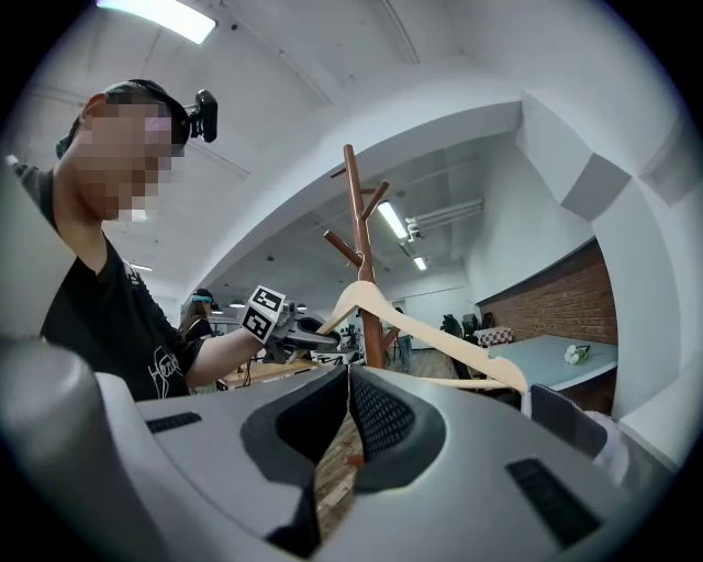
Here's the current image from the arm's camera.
**Tell me the distance from the viewpoint to the rack at <358, 220>. Report lengths in feet.**
Approximately 1.2 feet

**Looking at this photo, what's the depth of the point at <270, 226>? Report lengths in feet.**
Approximately 4.7 feet

**Tell me how far it is between the rack at <358, 220> and the point at <377, 321>. Report lengths in feet.**
Approximately 0.7 feet

